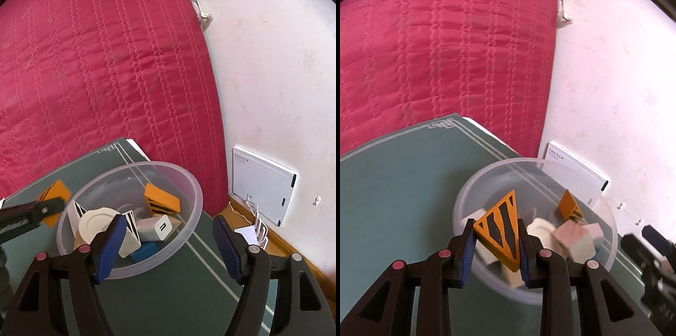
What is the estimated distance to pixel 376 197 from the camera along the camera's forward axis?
0.646 ft

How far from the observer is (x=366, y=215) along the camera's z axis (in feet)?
0.55

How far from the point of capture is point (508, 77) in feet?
1.85

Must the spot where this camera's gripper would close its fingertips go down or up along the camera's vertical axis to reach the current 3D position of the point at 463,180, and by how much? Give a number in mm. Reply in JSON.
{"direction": "up", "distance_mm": 24}

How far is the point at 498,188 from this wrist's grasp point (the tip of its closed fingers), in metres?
0.12

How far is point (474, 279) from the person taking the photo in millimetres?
139

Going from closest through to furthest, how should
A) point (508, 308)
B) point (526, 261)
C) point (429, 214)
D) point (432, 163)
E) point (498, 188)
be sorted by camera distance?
point (526, 261)
point (508, 308)
point (429, 214)
point (498, 188)
point (432, 163)

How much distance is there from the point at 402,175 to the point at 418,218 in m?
0.11

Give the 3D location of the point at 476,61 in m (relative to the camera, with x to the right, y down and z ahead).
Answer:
(-0.100, -0.366, 0.448)

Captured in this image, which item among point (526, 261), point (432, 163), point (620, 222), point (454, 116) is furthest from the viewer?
point (620, 222)

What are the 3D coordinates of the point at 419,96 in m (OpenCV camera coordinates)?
(-0.264, -0.225, 0.397)

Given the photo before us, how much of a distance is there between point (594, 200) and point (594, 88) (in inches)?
24.26

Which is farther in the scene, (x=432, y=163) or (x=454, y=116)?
(x=454, y=116)

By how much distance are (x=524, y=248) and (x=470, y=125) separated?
408 mm

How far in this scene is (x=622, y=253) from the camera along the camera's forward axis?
174mm

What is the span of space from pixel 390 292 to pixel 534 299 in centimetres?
11.6

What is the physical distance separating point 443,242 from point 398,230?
0.07 metres

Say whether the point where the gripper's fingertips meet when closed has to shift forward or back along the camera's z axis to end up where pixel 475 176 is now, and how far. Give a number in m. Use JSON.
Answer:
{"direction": "forward", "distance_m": 0.093}

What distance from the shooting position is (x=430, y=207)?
207 millimetres

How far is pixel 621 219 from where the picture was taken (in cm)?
66.1

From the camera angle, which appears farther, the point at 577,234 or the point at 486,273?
the point at 577,234

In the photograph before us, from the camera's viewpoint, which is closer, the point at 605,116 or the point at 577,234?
the point at 577,234

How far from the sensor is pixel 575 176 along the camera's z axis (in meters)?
0.26

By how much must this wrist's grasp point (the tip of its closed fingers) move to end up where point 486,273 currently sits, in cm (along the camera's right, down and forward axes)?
(-0.9, 4.8, -0.8)

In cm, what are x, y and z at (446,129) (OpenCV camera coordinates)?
(-16.6, -11.0, 40.8)

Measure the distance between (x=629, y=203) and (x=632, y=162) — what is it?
0.21 m

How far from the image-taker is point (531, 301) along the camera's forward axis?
0.331 ft
